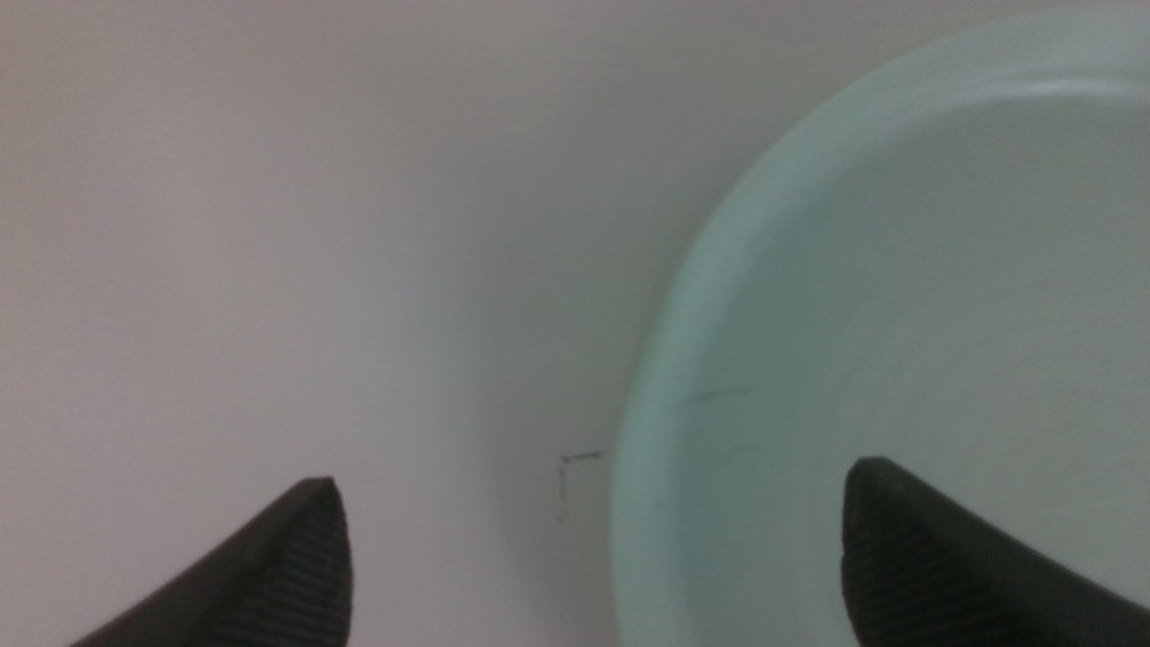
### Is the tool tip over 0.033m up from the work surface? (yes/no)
Yes.

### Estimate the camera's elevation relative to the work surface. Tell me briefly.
The camera is at 0.168m.

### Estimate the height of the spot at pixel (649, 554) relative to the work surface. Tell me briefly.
Its height is 0.000m.

